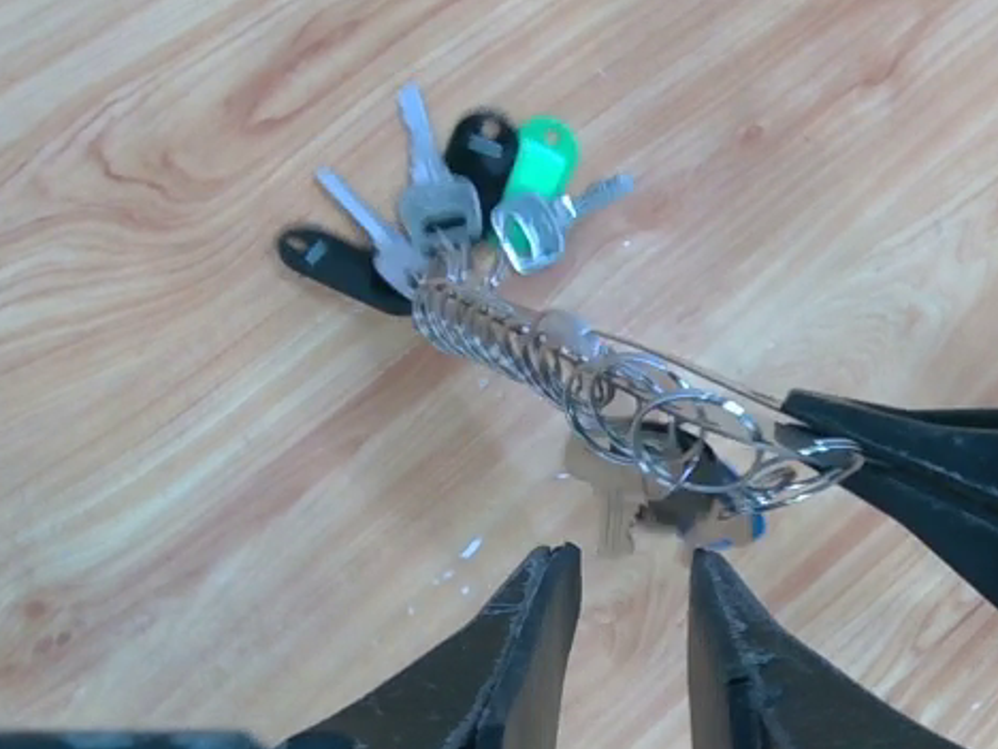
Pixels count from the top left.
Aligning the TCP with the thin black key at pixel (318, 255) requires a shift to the left.
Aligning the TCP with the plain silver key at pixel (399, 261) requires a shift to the left.
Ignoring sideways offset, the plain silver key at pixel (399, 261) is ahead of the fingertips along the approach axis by 149 millimetres.
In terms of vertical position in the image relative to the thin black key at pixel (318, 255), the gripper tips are further down.
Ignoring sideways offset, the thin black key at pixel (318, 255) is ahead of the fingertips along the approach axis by 146 millimetres.
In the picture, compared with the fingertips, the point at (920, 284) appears higher.
